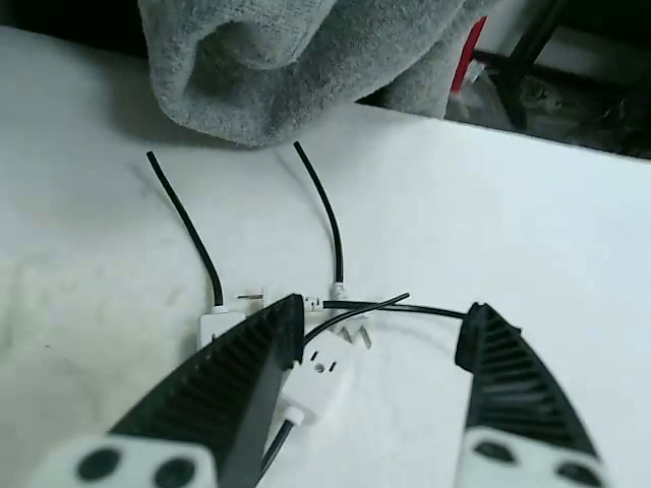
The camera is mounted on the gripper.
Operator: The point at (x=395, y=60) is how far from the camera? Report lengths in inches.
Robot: ~12.6 inches
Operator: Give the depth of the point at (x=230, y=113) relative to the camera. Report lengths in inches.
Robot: ~13.0 inches
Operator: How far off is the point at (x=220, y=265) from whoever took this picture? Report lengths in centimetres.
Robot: ~30.7 centimetres
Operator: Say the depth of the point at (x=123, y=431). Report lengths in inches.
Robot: ~3.1 inches
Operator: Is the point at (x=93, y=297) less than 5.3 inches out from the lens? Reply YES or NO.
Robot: NO
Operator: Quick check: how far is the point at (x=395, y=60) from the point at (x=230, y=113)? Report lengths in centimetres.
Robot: ~12.1 centimetres
